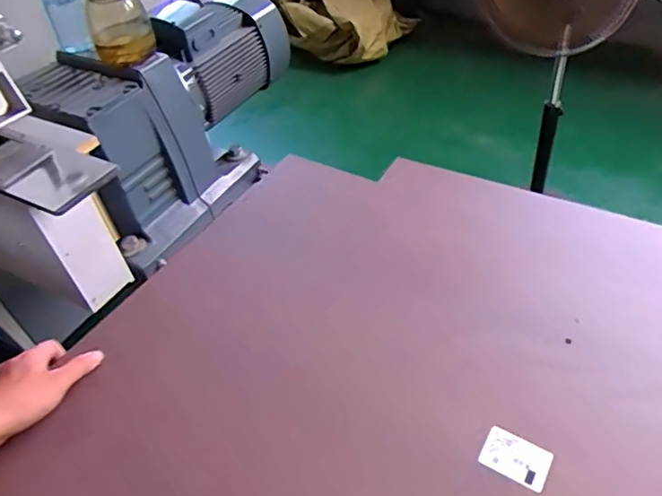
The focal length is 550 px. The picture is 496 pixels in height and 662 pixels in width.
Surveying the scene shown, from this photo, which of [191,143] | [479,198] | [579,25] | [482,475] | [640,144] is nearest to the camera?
[482,475]

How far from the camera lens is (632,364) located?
561mm

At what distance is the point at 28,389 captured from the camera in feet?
1.923

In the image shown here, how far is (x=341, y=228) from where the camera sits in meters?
0.889

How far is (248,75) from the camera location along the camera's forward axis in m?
1.511

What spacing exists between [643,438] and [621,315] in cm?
14.3

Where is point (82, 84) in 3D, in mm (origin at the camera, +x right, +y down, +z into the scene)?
(-544, -360, 1236)

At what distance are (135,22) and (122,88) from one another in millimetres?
197

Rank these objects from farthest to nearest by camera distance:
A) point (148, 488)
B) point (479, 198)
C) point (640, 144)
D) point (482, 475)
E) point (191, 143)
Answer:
point (640, 144) → point (191, 143) → point (479, 198) → point (148, 488) → point (482, 475)

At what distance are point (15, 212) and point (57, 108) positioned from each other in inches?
10.85

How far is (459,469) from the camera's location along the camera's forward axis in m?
0.527

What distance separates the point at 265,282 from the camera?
88.9 cm

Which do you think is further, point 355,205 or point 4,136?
point 4,136

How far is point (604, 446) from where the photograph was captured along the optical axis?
1.689 feet

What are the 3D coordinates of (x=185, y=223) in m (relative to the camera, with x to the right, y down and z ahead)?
(-0.350, -0.061, 1.361)

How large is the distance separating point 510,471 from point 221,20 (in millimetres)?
1299

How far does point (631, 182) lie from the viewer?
209.3 centimetres

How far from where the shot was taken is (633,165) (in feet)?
6.852

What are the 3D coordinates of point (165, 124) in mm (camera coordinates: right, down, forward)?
(-370, -280, 1258)

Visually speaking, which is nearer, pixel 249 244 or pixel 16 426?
pixel 16 426

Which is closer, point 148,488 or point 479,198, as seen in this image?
point 148,488

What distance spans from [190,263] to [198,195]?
1.884 ft

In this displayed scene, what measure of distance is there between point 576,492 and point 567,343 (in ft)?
0.533
